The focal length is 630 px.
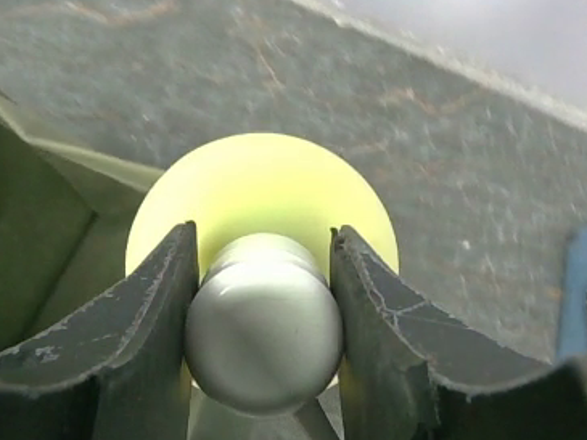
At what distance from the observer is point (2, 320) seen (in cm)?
53.5

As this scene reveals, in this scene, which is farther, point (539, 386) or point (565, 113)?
point (565, 113)

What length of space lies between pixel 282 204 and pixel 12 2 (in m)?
0.64

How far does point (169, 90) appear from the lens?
634 mm

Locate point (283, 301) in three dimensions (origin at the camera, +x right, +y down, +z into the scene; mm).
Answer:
(-2, 15, 116)

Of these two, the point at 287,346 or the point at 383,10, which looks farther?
the point at 383,10

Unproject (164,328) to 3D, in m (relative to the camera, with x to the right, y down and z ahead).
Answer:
(-0.020, 0.016, 0.097)

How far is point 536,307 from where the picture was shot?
0.57 m

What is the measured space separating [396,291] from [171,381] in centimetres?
3.9

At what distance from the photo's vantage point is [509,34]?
0.56 metres

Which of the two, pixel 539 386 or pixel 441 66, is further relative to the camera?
pixel 441 66

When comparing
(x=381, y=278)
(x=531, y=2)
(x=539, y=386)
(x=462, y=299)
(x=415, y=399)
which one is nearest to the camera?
(x=539, y=386)

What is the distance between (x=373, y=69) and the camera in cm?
63.7

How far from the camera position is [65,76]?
64.1cm

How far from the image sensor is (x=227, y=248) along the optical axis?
5.71 inches

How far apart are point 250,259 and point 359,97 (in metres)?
0.53

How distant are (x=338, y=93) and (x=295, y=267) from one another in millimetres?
530

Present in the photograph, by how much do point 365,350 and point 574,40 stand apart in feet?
1.69

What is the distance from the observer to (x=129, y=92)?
2.080ft

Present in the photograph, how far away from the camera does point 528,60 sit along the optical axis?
58.0 centimetres

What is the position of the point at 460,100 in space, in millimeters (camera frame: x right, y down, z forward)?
(167, -120, 625)

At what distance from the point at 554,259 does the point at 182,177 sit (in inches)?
19.46

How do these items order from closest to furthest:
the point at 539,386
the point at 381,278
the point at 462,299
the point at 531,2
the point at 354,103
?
the point at 539,386 → the point at 381,278 → the point at 531,2 → the point at 462,299 → the point at 354,103
